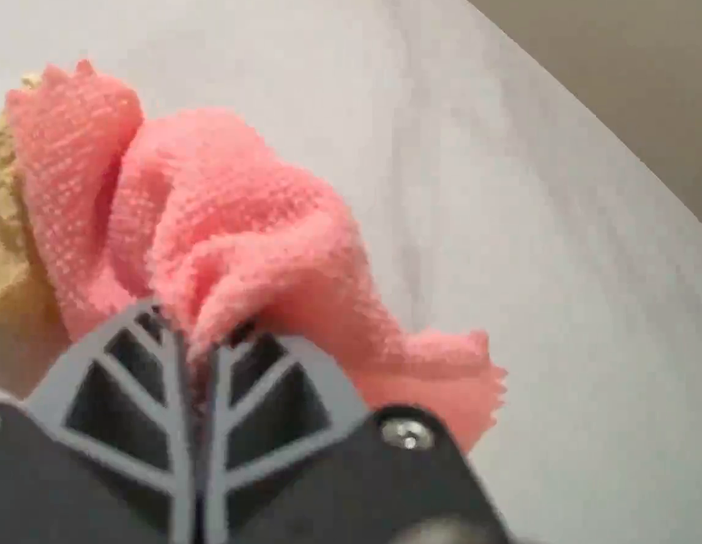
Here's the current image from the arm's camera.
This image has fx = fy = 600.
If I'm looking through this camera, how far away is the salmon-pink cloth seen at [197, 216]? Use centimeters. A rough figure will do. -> Roughly 11 centimeters.
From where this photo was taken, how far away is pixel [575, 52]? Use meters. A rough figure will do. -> Roughly 0.78 meters.
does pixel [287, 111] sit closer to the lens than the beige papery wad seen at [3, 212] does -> No.
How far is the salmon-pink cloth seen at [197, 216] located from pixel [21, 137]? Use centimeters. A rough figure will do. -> Roughly 4 centimeters.
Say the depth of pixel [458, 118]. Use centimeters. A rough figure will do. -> Roughly 38 centimeters.
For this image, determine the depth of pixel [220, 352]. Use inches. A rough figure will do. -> Roughly 4 inches.
